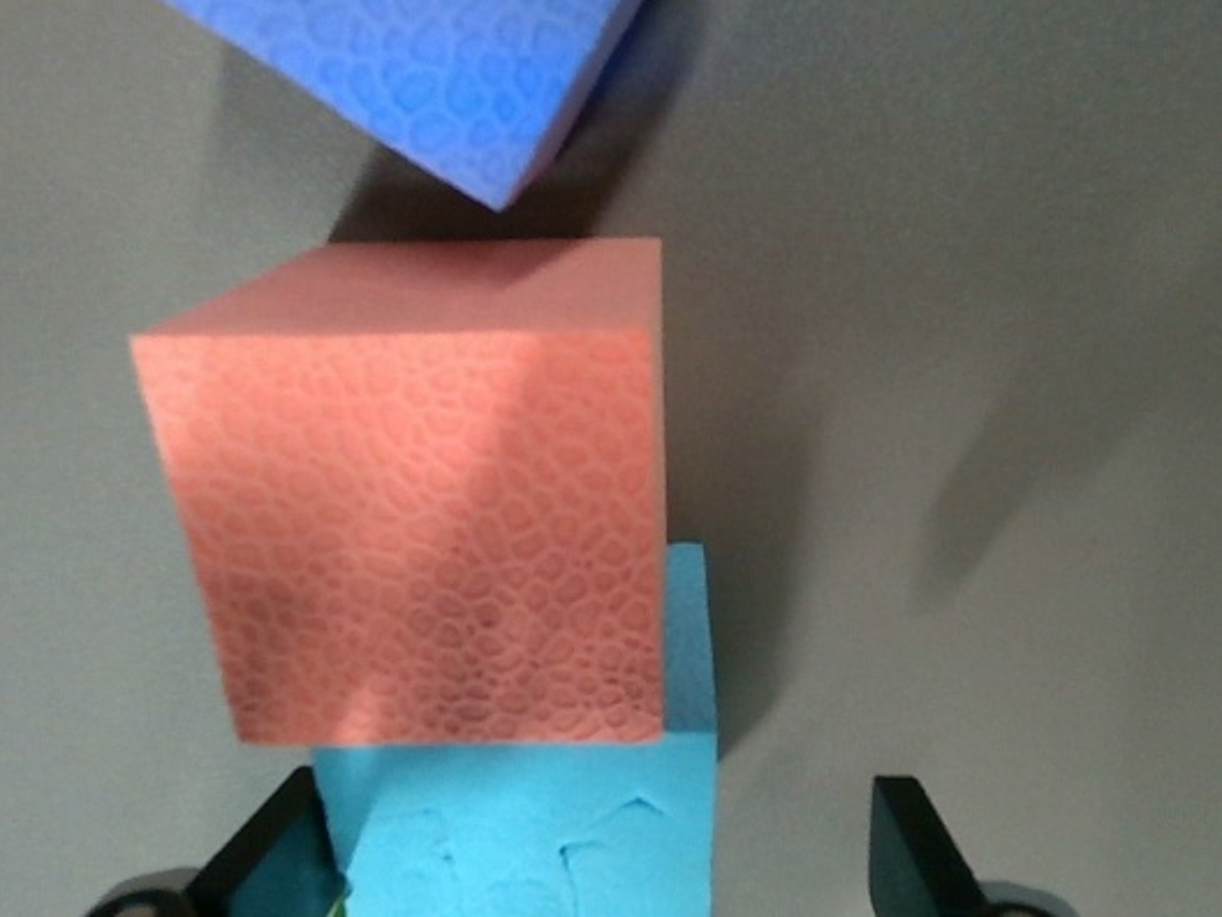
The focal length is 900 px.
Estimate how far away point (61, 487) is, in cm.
17.4
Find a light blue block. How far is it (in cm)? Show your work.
Location: (531, 878)
Opposite edges: (320, 785), (714, 782)
Span in the image = sqrt((714 - 320)^2 + (785 - 782)^2) = 394 px
Actual span: about 5.8 cm
Depth = focal length * actual span / span in the image = 900 * 5.8 / 394 = 13.2 cm
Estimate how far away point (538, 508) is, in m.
0.11
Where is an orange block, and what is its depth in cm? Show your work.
Location: (408, 436)
Opposite edges: (175, 500), (664, 488)
Span in the image = sqrt((664 - 175)^2 + (500 - 488)^2) = 489 px
Actual span: about 5.9 cm
Depth = focal length * actual span / span in the image = 900 * 5.9 / 489 = 10.9 cm
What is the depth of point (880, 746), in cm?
20.1
